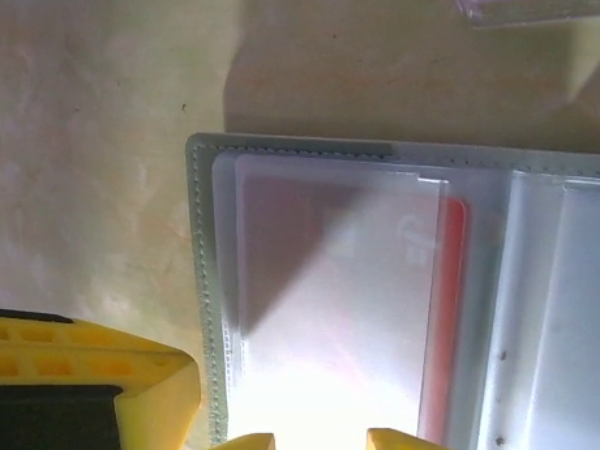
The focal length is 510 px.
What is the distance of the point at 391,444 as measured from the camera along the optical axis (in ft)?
0.263

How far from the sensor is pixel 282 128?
0.129m

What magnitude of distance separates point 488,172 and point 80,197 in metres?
0.144

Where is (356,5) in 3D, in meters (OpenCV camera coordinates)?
(0.012, -0.047, 0.112)

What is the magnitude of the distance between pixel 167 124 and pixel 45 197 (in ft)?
0.254

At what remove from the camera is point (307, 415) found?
0.137 m

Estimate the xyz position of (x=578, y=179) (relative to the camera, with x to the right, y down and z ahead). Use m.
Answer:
(0.050, -0.008, 0.090)

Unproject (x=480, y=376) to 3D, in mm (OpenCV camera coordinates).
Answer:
(38, 32, 104)

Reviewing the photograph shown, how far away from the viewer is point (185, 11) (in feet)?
0.456

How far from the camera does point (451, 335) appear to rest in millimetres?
106

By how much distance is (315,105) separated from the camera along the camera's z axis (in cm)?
12.2

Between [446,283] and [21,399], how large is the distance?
84 millimetres

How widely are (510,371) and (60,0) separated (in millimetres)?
170

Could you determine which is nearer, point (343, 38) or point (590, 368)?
point (590, 368)

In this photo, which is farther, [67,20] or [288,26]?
[67,20]

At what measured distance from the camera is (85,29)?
16.4cm

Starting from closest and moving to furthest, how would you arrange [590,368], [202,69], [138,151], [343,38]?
1. [590,368]
2. [343,38]
3. [202,69]
4. [138,151]

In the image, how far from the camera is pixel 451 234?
10.2 centimetres

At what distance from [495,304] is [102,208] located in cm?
13.5

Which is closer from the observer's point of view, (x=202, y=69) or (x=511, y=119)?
(x=511, y=119)

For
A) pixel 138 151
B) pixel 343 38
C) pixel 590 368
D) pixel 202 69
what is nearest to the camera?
pixel 590 368

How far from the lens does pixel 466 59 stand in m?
0.101
